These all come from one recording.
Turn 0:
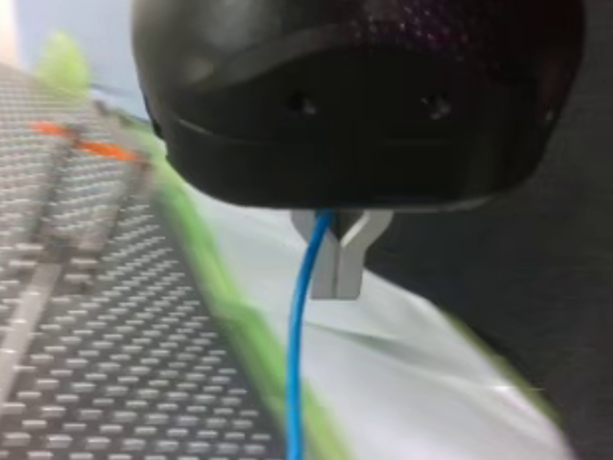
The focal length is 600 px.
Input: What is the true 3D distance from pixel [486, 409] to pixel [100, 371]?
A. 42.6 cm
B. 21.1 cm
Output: A
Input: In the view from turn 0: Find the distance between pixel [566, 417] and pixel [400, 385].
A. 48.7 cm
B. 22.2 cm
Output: B
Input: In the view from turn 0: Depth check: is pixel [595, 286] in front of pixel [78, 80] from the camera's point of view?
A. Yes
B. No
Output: A
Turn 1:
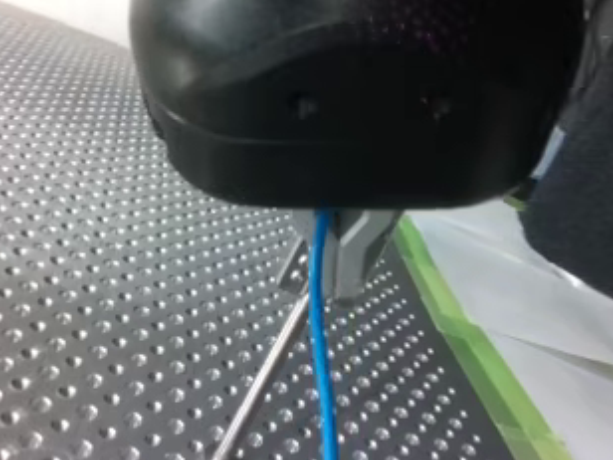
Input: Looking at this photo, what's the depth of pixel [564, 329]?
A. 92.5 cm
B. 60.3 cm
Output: B
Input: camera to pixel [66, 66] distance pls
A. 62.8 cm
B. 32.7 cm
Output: A
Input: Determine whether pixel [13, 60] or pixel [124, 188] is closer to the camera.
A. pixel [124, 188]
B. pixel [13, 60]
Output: A
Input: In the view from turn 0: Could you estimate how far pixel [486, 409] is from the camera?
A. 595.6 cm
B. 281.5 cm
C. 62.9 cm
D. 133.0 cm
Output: C
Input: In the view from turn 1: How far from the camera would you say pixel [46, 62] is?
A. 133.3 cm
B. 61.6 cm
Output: B
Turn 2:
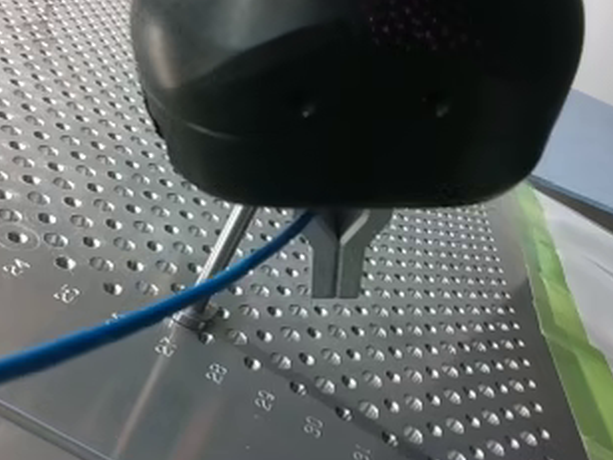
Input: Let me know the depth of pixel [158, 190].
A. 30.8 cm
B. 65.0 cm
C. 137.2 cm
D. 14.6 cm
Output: A
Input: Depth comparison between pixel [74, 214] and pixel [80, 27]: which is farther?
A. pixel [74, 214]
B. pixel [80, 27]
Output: B
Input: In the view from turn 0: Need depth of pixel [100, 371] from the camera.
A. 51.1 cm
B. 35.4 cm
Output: B
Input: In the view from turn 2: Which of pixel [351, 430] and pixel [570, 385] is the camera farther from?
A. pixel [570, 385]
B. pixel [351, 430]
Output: A
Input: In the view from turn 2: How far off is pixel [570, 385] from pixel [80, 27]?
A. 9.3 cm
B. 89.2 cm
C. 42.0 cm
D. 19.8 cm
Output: C
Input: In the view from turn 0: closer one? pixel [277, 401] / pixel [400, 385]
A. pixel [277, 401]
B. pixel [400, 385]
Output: A
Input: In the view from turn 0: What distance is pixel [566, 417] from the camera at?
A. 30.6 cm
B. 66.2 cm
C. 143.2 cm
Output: B
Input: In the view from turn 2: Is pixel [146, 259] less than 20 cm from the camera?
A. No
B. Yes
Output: A
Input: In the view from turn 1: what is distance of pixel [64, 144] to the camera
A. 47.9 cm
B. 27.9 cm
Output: A
